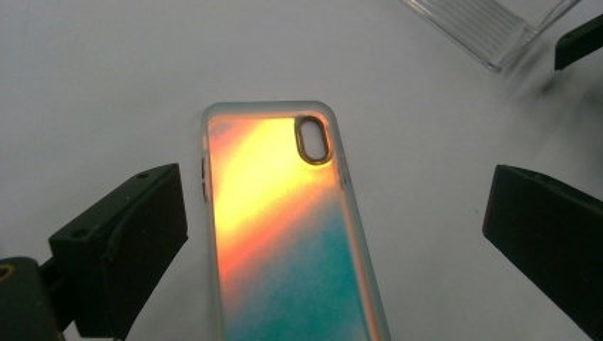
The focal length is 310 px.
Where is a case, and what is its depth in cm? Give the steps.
Pixel: (285, 235)
Opposite edges: (208, 227), (358, 218)
Size in the image = sqrt((358 - 208)**2 + (227 - 218)**2) = 150 px
Actual size ~ 7.8 cm
Distance = focal length * actual size / size in the image = 310 * 7.8 / 150 = 16.1 cm
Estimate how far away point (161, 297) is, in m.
0.130
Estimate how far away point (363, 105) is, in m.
0.201
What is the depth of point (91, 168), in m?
0.146
